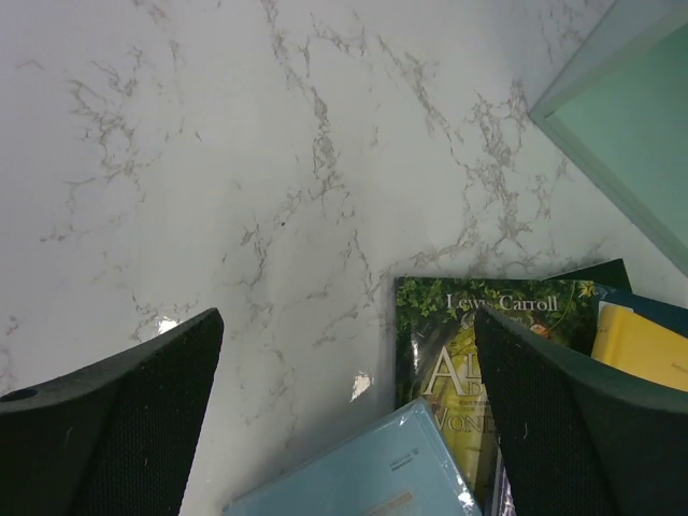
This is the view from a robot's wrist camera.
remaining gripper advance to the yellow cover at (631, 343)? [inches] 2.0 in
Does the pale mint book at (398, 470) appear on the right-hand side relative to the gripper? yes
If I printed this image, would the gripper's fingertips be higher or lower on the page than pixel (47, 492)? higher
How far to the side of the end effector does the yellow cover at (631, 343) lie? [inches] 7.4 in to the right
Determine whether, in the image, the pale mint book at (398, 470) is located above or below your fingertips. below
